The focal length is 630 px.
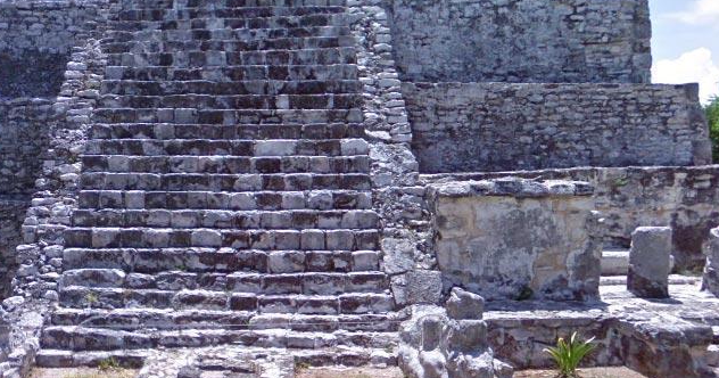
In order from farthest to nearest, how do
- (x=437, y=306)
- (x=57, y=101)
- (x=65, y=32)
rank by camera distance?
(x=65, y=32) > (x=57, y=101) > (x=437, y=306)

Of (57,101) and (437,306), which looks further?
(57,101)

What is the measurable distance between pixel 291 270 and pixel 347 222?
31.6 inches

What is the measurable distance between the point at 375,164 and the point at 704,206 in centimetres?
509

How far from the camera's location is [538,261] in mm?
6452

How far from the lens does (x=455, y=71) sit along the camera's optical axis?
10925 mm

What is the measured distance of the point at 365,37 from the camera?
865 cm

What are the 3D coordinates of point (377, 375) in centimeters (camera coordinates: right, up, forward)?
(11, -150, 535)

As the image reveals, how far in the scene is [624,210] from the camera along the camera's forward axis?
30.9ft

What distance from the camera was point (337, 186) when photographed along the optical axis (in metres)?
6.91

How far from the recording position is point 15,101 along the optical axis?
8678 millimetres

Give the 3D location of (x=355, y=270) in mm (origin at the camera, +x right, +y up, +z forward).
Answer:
(-71, -778, 6280)

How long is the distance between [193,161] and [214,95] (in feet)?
3.82

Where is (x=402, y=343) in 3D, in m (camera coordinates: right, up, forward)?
(0.33, -1.30, 5.63)

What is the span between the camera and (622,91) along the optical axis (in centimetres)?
1026

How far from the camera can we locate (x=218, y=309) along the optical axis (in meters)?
5.85

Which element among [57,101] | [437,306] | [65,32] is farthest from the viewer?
[65,32]

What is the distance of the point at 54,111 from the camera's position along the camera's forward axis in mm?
7989

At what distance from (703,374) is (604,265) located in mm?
2430

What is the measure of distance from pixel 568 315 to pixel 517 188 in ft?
3.92

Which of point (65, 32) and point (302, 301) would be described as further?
point (65, 32)

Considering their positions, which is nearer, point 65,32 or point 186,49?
point 186,49

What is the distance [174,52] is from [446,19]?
4784 millimetres
